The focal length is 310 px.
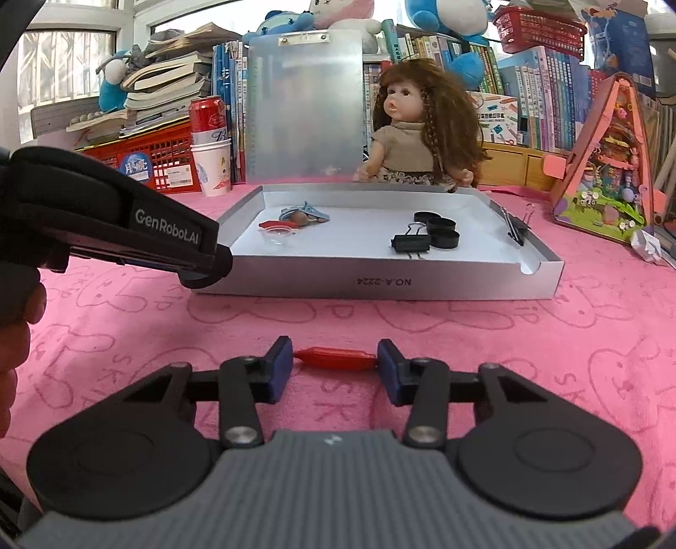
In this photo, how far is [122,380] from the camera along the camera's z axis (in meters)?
0.152

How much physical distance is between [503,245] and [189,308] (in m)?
0.307

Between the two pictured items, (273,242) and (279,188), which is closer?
(273,242)

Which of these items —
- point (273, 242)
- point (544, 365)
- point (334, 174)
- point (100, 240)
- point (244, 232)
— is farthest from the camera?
point (334, 174)

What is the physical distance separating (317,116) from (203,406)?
0.534m

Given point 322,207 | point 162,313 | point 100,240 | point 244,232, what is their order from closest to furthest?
point 100,240 → point 162,313 → point 244,232 → point 322,207

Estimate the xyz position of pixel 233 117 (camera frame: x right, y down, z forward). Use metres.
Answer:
(-0.195, -0.293, 0.538)

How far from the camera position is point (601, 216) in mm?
334

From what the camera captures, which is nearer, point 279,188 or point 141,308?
point 141,308

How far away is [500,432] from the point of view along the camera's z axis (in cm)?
5.2

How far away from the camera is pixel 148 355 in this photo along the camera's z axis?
174 millimetres

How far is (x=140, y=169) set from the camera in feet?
1.914

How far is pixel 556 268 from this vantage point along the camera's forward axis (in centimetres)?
20.4

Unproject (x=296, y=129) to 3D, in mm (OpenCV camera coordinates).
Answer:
(-71, -261, 549)

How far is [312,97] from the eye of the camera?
526mm

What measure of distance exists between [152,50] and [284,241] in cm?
60.4

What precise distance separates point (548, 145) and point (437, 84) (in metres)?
0.313

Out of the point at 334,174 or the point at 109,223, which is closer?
the point at 109,223

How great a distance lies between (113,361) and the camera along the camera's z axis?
166 mm

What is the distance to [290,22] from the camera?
0.495 m

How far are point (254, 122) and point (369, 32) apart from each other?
0.304 meters

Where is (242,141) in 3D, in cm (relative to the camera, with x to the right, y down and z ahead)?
(-17.8, -24.7, 55.9)

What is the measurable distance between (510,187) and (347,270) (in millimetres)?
471
